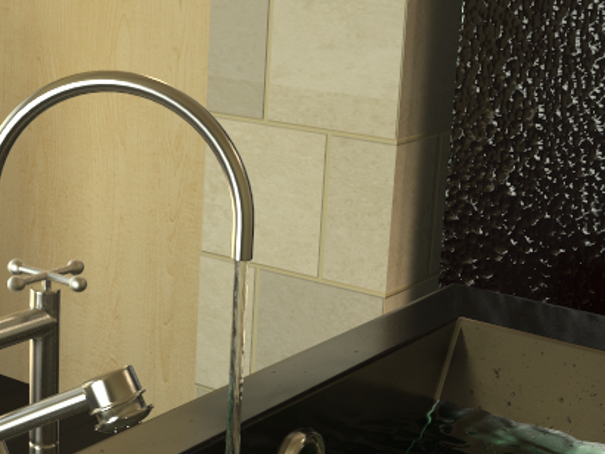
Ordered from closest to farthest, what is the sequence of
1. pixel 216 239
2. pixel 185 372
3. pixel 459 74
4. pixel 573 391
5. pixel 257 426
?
1. pixel 257 426
2. pixel 573 391
3. pixel 459 74
4. pixel 216 239
5. pixel 185 372

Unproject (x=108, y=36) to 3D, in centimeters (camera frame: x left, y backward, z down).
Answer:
(50, -332, -49)

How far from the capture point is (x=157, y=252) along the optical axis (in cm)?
335

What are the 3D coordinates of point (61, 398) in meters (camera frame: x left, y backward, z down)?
(0.21, -1.12, 0.15)

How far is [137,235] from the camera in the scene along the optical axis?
3.38 metres

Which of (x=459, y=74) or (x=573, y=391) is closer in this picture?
(x=573, y=391)

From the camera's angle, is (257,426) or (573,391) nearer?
(257,426)

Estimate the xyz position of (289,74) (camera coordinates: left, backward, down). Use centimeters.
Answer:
(3, -265, -31)

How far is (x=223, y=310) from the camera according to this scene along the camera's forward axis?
285 cm

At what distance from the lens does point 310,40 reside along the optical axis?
8.58 feet

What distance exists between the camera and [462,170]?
2501 millimetres

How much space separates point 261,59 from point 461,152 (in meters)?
0.47

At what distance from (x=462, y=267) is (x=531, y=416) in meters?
0.62

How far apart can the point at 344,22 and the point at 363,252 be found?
18.0 inches

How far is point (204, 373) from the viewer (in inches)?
115

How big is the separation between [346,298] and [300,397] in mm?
1000

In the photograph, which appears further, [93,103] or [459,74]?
[93,103]

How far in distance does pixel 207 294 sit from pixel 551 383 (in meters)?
1.08

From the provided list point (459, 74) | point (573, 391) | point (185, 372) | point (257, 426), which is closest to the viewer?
point (257, 426)

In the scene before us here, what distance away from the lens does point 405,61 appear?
2518 mm

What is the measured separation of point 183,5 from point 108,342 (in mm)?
945

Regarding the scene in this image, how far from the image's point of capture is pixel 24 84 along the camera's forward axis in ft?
11.5

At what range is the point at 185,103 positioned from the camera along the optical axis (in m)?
1.15
